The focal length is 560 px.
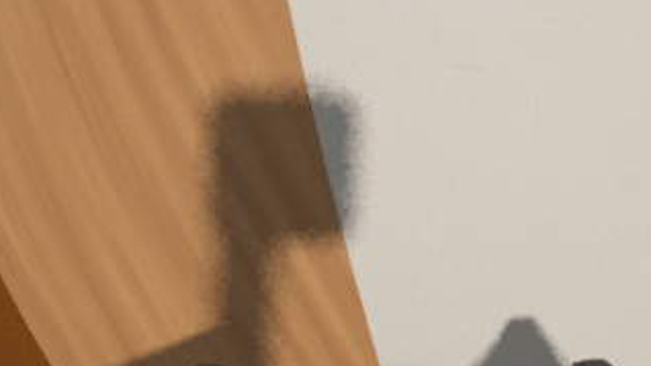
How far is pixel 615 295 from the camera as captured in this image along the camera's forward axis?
0.134 metres

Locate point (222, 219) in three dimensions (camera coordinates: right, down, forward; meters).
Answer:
(-0.027, 0.009, 0.145)

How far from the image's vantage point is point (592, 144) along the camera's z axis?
0.423ft

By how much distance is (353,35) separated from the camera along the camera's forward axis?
0.133 m

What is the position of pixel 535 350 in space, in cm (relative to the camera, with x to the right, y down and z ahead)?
(5.6, 4.6, 13.9)

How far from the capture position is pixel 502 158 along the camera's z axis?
13.3 centimetres

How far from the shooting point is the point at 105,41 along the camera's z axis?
14.2 cm

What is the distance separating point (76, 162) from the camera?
149 millimetres

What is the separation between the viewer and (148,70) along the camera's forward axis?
0.465ft

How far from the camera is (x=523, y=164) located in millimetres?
132

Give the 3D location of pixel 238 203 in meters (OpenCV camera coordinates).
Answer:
(-0.022, 0.005, 0.144)

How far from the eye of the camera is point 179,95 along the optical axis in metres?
0.142
